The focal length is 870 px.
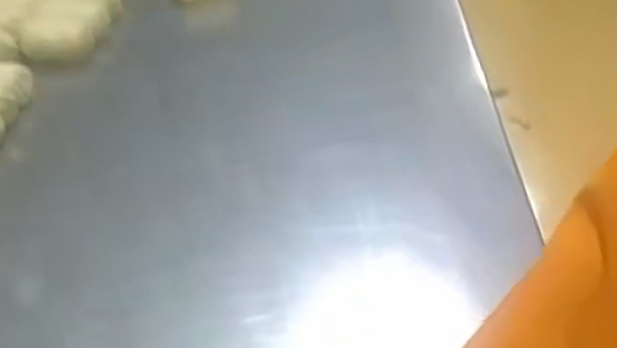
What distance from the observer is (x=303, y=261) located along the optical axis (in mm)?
698

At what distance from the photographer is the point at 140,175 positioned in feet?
2.554

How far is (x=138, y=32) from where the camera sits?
1.087 m

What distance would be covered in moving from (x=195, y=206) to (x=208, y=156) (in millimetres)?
64

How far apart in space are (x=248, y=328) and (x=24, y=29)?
489 millimetres

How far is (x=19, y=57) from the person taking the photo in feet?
3.106

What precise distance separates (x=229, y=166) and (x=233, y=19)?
0.391 m

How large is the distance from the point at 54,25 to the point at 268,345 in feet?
1.614

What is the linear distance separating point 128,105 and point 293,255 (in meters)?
0.241

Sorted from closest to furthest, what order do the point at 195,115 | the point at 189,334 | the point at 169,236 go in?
the point at 189,334
the point at 169,236
the point at 195,115

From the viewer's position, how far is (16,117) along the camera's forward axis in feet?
2.846

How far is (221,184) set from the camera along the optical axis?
0.767 metres

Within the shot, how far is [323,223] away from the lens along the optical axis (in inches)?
28.46

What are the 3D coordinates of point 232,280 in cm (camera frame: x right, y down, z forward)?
(-6.0, 8.3, 68.3)

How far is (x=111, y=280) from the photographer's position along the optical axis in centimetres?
68.4

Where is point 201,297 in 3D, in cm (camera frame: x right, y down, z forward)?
(-8.2, 9.5, 67.0)

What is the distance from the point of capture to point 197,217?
29.03 inches

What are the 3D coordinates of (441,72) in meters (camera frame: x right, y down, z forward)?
(0.222, -0.170, 1.463)

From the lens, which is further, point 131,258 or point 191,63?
point 191,63

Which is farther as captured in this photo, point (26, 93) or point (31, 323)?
point (26, 93)

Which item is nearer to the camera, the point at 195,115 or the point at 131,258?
the point at 131,258

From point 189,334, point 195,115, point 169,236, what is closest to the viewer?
point 189,334

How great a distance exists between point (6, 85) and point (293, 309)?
1.351ft
